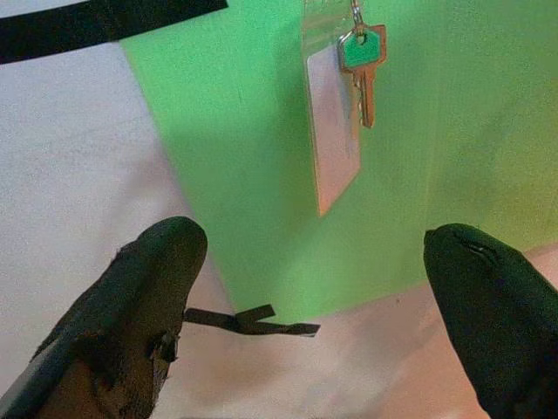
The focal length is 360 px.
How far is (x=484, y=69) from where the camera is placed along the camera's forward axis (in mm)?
204

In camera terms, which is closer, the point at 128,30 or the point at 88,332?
the point at 88,332

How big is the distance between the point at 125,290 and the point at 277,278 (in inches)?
8.07

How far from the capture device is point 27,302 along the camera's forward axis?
23.0cm

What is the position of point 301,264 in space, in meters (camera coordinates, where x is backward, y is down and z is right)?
(-0.261, 0.041, 0.014)

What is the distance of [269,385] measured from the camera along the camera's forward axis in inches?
14.04

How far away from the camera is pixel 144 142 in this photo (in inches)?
7.43

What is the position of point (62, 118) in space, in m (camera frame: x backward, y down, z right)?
(-0.175, -0.045, -0.109)

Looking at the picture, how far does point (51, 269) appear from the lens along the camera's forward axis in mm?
220

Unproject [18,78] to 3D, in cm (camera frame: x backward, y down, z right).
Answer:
(-16.2, -5.9, -12.1)

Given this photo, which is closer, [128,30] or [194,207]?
[128,30]

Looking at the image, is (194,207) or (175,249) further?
(194,207)

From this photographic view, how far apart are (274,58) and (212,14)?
34 millimetres

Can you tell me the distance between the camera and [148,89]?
175 millimetres

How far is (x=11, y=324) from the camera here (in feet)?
0.78

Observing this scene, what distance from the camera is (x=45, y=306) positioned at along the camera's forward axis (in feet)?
0.77

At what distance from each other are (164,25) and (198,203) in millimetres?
97

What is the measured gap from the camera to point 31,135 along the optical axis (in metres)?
0.18

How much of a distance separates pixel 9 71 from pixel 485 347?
0.21 meters

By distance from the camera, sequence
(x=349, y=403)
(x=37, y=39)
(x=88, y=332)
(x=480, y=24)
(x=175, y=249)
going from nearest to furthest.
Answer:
(x=88, y=332) → (x=175, y=249) → (x=37, y=39) → (x=480, y=24) → (x=349, y=403)

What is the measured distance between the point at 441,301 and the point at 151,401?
0.07m

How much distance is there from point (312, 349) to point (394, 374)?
5.51 inches

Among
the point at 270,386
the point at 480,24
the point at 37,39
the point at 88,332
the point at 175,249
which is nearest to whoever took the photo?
the point at 88,332
